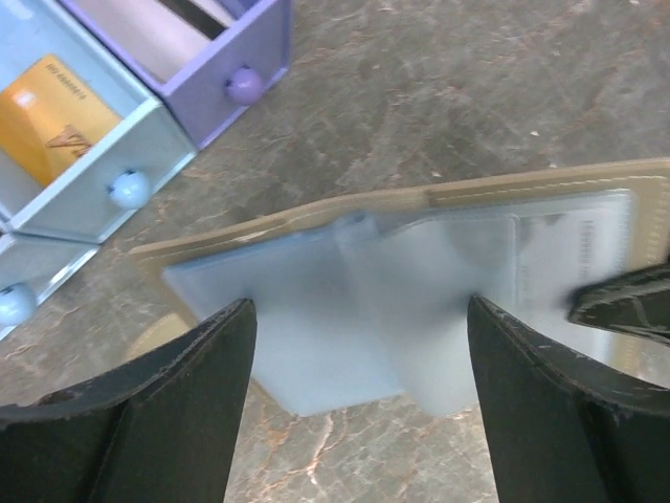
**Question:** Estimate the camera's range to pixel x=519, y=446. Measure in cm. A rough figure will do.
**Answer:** 10

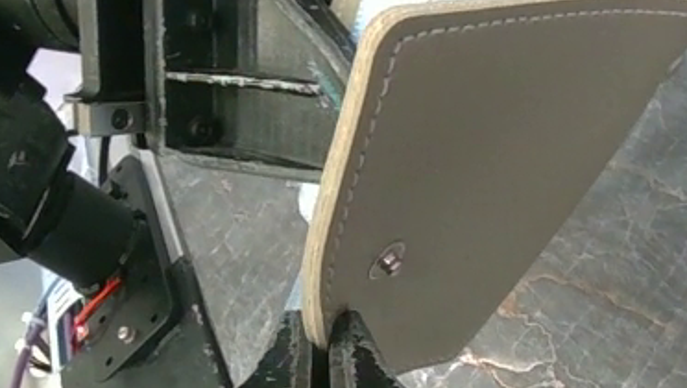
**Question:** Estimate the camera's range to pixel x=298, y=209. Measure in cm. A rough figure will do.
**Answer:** 45

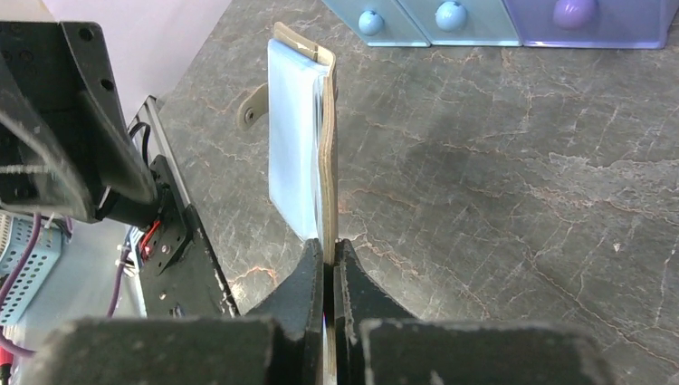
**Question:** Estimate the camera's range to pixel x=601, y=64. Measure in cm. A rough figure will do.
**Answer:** 22

